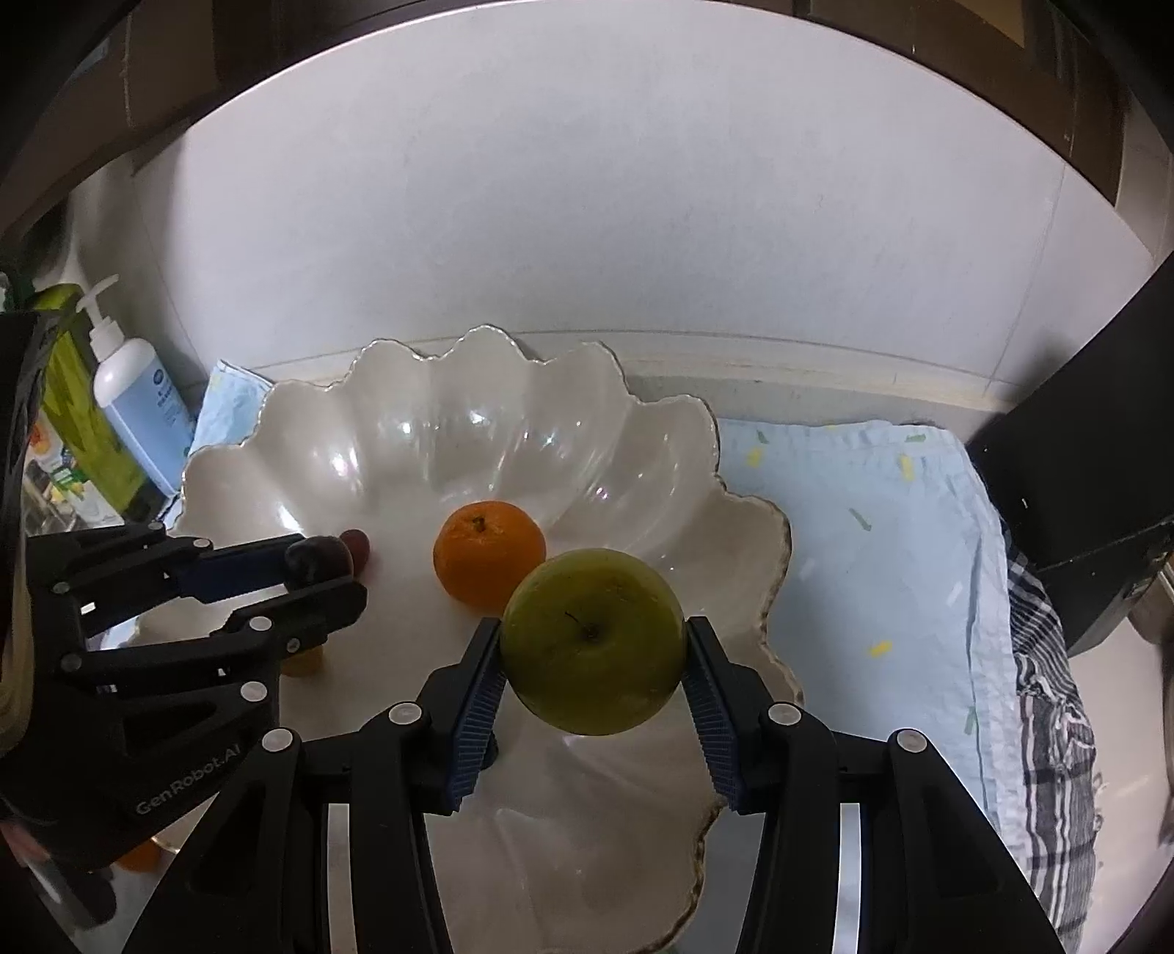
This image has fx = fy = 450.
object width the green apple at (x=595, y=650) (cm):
4.4
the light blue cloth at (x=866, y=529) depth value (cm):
20.6
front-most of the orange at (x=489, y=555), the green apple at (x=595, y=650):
green apple
